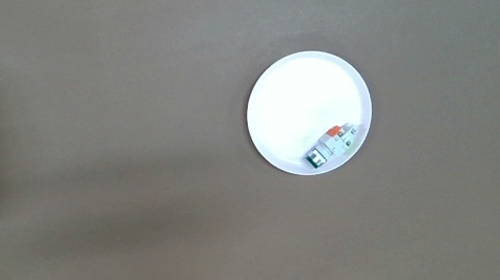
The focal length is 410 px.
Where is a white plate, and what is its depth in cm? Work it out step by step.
Pixel: (310, 93)
Edge pixels: (247, 113), (371, 113)
Size in the image = 371 − 247 = 124 px
True size ≈ 18.4 cm
Distance = focal length × true size / size in the image = 410 × 18.4 / 124 = 60.8 cm
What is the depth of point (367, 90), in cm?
59.5
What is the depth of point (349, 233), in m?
0.649
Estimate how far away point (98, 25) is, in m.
0.607
